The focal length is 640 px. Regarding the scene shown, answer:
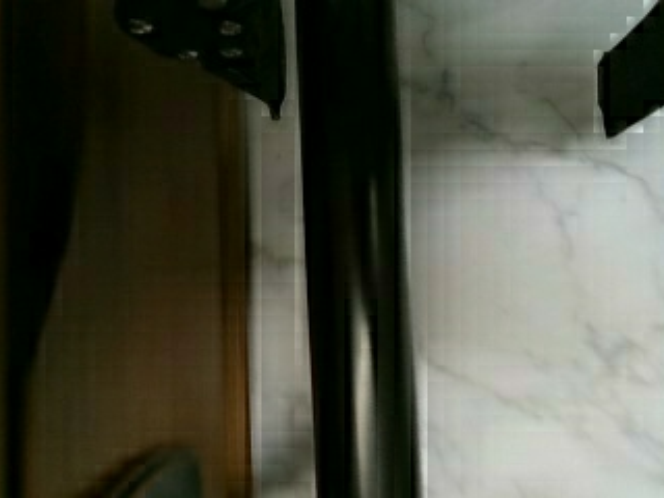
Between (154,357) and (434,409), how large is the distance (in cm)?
9.6

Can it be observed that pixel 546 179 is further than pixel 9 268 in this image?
Yes

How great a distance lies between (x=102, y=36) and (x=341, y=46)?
0.158ft

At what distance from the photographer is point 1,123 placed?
0.317 feet

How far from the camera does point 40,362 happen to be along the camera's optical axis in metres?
0.10

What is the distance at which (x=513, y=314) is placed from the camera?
0.20 m

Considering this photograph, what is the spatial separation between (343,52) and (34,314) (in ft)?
0.25

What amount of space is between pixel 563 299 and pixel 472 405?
4.3cm

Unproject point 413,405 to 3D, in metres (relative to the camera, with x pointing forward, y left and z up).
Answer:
(0.131, -0.017, -0.032)

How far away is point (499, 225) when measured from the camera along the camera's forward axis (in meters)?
0.20

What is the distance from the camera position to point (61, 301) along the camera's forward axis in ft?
0.36

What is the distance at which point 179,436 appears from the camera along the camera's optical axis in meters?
0.16

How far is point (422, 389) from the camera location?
20.5 cm

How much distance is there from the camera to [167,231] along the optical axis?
157 mm

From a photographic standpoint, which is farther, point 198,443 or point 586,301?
point 586,301

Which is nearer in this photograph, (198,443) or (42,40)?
(42,40)

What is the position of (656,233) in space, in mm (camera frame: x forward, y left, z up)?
(196, -97, 5)

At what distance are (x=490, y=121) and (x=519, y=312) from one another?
61mm

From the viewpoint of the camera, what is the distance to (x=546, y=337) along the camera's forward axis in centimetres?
19.9

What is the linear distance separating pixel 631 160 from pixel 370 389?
0.12 m

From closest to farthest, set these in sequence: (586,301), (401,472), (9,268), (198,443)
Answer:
(9,268), (401,472), (198,443), (586,301)

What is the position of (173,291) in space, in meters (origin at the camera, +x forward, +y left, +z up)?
(0.159, 0.040, -0.011)

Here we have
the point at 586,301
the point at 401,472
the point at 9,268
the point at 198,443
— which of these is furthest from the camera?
the point at 586,301
